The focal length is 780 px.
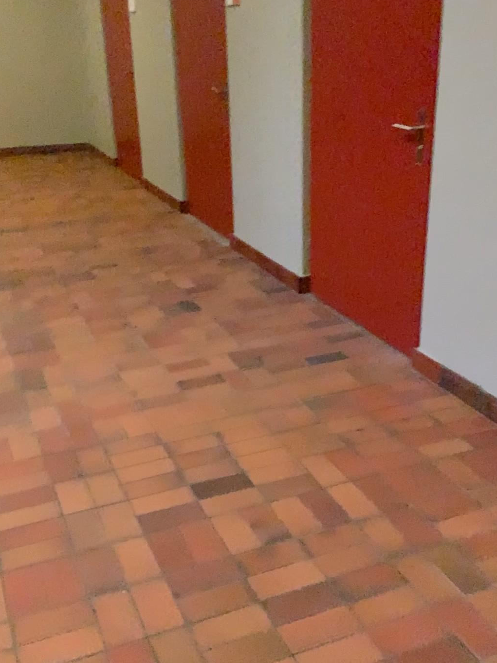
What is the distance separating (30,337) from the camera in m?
3.83

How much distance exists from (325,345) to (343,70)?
1.28 metres

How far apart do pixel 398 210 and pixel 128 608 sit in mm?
2094

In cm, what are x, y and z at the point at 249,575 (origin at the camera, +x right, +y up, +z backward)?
(0, -67, -212)

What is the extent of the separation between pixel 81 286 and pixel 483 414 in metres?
2.55

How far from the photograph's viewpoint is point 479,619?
6.30 ft

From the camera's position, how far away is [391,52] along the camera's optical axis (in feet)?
10.7

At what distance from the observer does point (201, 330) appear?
3864 mm

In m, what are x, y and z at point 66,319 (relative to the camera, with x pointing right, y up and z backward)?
(-0.94, 0.06, -4.06)

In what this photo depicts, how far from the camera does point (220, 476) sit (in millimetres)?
2603

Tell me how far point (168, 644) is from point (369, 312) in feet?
7.26

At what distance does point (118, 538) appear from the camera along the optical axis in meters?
2.29

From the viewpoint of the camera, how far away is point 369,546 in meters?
2.22

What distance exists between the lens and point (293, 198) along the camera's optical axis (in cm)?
432

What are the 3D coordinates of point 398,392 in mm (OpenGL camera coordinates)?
(614, -249, -3143)

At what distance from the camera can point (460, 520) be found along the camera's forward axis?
2318 millimetres

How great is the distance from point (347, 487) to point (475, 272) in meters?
0.99
